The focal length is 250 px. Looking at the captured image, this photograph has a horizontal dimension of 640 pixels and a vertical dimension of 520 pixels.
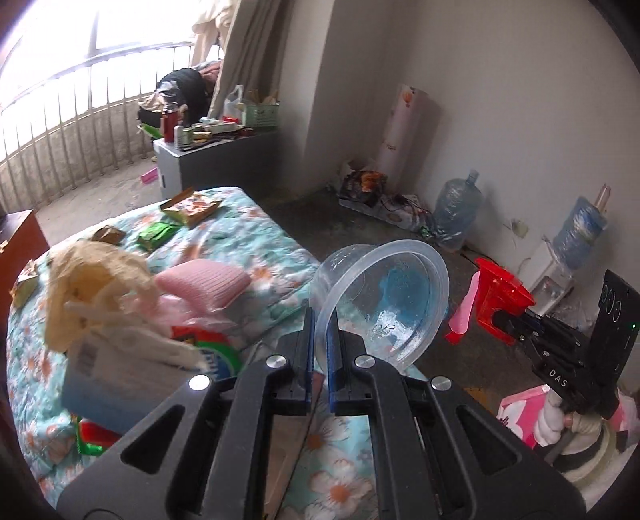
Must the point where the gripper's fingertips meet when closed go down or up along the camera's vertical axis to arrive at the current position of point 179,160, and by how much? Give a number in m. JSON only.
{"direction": "up", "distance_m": 0.411}

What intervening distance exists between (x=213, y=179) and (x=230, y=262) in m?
0.829

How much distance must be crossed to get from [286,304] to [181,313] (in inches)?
5.28

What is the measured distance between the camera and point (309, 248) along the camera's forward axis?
1.141 m

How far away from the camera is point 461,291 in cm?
110.1

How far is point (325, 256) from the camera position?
3.688 feet

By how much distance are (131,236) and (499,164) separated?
5.439ft

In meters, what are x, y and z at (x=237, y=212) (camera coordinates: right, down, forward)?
(-0.155, -0.079, 0.433)

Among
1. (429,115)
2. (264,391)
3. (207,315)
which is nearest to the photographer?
(264,391)

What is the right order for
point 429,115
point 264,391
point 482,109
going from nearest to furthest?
point 264,391, point 482,109, point 429,115

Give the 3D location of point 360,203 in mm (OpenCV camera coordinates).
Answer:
(224, -302, 1395)

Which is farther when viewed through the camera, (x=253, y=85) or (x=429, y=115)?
(x=429, y=115)

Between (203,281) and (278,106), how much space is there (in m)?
1.165

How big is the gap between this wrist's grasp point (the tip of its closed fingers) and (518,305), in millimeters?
172

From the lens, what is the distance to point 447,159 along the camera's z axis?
131.1cm

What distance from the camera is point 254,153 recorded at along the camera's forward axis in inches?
44.10

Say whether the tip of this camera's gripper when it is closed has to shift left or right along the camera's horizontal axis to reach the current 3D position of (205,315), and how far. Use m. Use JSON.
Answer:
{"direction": "left", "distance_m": 0.123}

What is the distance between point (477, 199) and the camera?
1138mm

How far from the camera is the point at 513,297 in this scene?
159 millimetres

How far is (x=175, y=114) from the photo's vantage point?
0.844 metres

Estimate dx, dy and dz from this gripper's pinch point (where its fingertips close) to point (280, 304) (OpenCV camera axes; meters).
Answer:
(-0.052, 0.028, 0.177)

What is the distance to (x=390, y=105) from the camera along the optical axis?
136.1cm

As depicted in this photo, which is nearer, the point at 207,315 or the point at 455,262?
the point at 207,315

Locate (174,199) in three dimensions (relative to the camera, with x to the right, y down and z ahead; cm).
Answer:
(-28.6, -10.9, 41.0)

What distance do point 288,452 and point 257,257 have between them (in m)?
0.266

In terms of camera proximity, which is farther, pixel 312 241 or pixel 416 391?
pixel 312 241

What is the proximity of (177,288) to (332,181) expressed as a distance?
148.9cm
